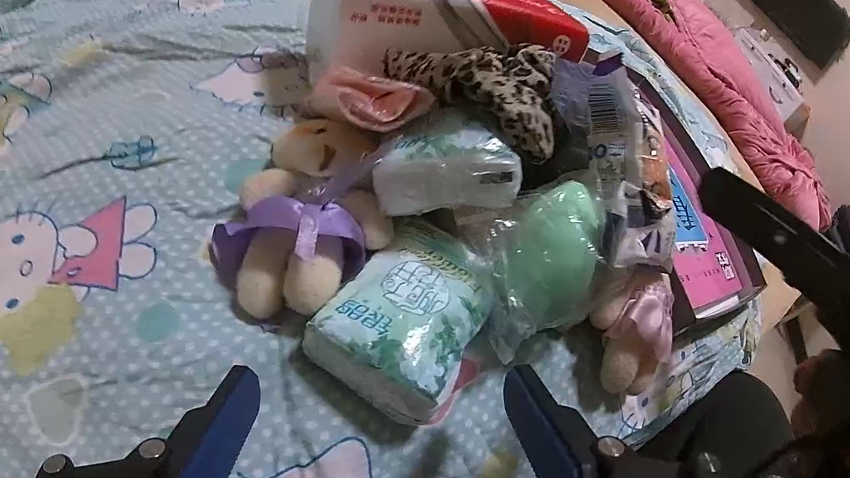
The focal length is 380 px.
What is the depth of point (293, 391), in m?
0.129
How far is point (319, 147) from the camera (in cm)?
14.8
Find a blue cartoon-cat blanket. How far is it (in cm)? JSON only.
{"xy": [82, 134], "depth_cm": 14.9}
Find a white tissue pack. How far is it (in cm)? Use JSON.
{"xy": [444, 171], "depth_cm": 12.9}
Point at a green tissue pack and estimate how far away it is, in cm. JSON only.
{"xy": [401, 330], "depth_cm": 12.1}
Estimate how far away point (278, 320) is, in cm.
13.9
